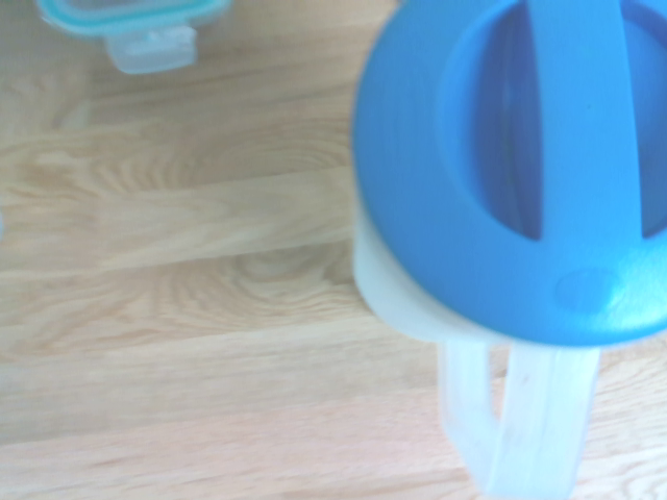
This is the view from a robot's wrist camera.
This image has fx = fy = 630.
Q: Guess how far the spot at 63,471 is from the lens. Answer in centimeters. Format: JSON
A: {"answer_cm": 39.6}
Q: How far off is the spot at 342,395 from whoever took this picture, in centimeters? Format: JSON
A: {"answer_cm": 40.5}
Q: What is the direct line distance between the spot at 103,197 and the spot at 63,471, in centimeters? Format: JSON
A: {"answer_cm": 17.5}
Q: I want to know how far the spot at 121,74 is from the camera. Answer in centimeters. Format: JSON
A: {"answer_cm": 43.8}
